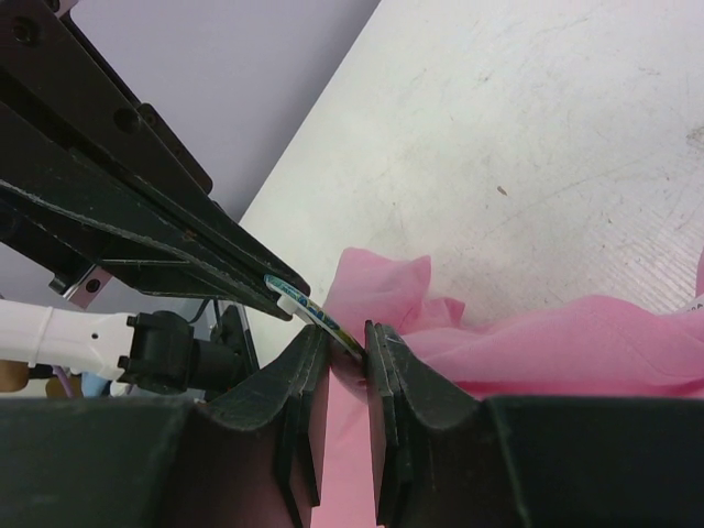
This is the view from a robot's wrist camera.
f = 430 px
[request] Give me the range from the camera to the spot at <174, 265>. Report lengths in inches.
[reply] About 6.3 in.
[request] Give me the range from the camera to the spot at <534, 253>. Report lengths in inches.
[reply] About 12.2 in.
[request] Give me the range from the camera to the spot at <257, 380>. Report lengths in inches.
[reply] About 3.6 in.
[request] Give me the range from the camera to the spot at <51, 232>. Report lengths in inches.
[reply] About 5.9 in.
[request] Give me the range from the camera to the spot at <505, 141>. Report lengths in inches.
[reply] About 14.2 in.
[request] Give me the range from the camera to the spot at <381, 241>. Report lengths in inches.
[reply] About 17.4 in.
